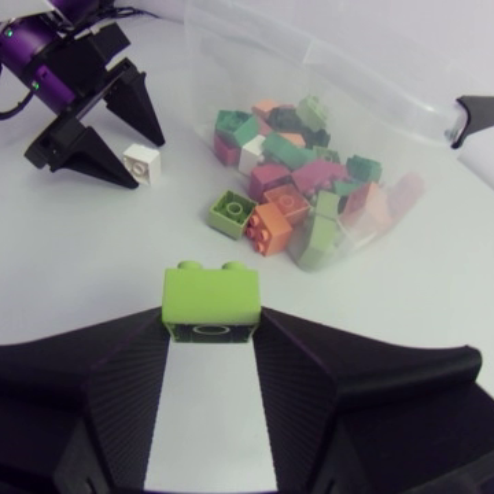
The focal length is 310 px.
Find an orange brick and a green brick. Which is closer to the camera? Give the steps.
Orange brick: at (269, 228), depth ~ 24.6 cm
Green brick: at (232, 207), depth ~ 27.3 cm
Comparison: 24.6 < 27.3
Closer: orange brick
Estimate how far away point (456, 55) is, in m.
0.325
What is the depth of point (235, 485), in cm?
15.1
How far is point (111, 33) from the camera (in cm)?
20.7
